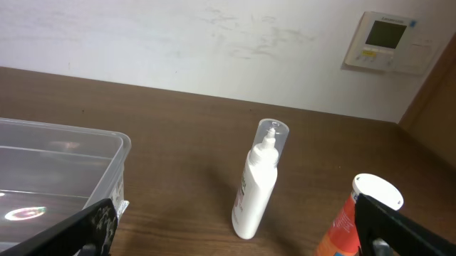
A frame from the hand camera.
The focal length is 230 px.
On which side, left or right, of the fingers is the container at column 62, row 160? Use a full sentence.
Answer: With the gripper as reference, the container at column 62, row 160 sits to the left.
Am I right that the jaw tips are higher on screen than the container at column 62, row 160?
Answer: No.
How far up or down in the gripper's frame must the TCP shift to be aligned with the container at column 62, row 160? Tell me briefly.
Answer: You'd move 7.1 centimetres down.
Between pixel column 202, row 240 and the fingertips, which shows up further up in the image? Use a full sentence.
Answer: The fingertips are further up in the image.
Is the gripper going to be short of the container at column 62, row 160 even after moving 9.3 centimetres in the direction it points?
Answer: Yes.
